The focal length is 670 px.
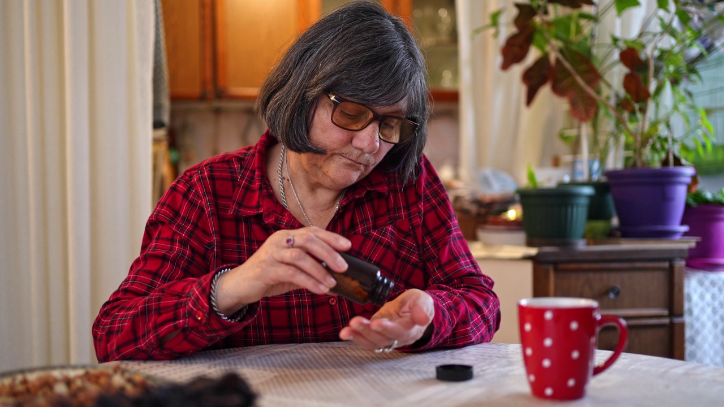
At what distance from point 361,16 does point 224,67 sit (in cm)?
241

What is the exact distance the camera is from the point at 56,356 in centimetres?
151

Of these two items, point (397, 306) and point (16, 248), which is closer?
point (397, 306)

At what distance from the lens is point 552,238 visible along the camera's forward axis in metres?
1.95

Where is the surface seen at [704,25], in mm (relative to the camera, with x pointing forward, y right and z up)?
(2193, 1114, 580)

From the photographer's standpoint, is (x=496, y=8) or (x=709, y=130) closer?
(x=709, y=130)

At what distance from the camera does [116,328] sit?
0.95 meters

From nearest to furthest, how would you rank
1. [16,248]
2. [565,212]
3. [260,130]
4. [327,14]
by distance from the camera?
[327,14], [16,248], [565,212], [260,130]

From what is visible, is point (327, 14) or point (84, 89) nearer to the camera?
point (327, 14)

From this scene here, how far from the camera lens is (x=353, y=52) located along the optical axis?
3.51ft

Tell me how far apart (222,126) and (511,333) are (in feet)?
7.02

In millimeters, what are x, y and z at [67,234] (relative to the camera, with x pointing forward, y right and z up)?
(1530, -669, -70)

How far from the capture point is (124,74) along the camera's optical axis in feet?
5.20

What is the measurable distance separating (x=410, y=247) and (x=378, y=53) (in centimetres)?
35

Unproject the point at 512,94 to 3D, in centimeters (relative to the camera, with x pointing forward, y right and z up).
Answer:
(297, 66, 48)

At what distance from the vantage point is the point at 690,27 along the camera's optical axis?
2.10 metres

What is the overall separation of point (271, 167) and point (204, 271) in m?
0.26

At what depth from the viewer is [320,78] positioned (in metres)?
1.08

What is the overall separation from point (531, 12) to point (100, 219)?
59.0 inches

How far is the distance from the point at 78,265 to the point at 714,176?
7.40ft

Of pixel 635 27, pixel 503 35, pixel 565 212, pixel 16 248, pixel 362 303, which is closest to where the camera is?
pixel 362 303

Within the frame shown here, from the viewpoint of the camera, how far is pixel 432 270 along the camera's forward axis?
1.20 metres

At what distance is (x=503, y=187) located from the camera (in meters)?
2.60
